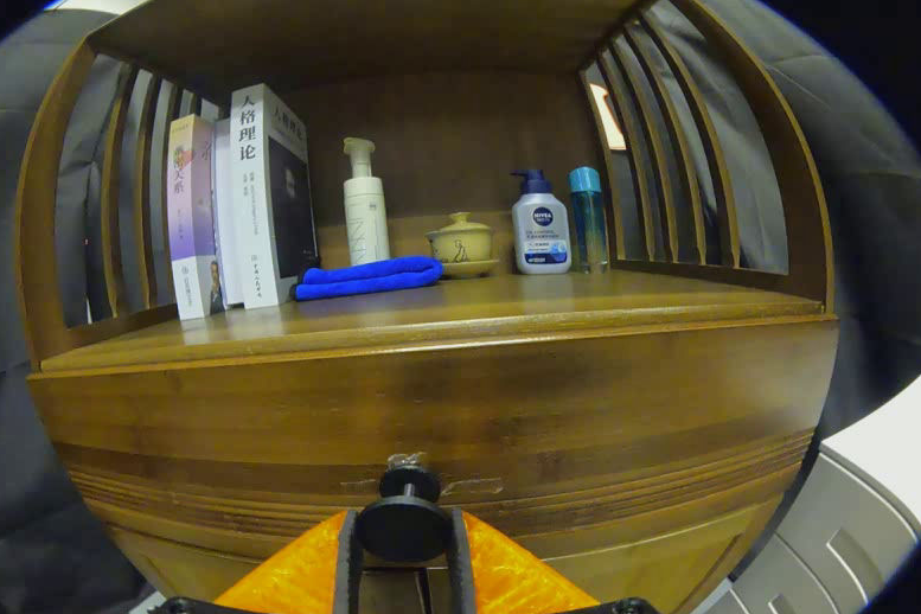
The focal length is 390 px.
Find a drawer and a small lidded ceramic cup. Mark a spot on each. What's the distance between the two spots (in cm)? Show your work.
Drawer: pixel (428, 421), depth: about 15.7 cm
Small lidded ceramic cup: pixel (461, 243), depth: about 38.1 cm
Difference across the image: about 17.6 cm
Depth difference = 38.1 - 15.7 = 22.4 cm
Distance = sqrt(difference across the image^2 + depth difference^2) = sqrt(17.6^2 + 22.4^2) = 28.5 cm
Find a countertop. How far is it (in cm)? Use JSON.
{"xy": [547, 308], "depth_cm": 16.5}
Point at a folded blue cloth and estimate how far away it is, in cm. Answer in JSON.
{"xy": [369, 276], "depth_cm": 33.0}
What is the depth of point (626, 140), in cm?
32.5
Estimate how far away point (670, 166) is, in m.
0.27
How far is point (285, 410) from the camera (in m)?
0.16
